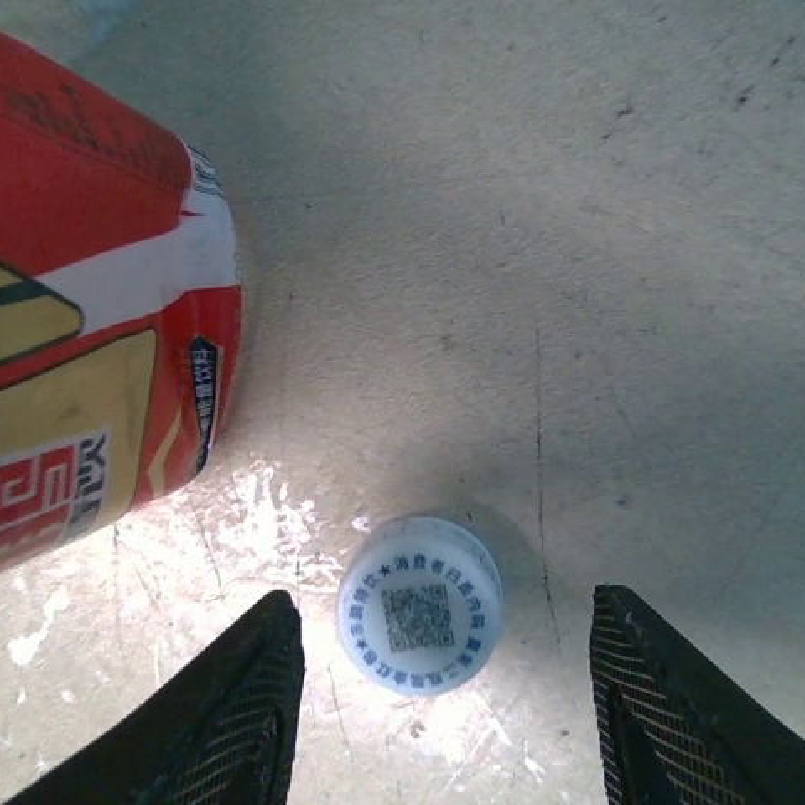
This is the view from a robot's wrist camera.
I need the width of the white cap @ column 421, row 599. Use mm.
27
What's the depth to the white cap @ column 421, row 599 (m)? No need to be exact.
0.11
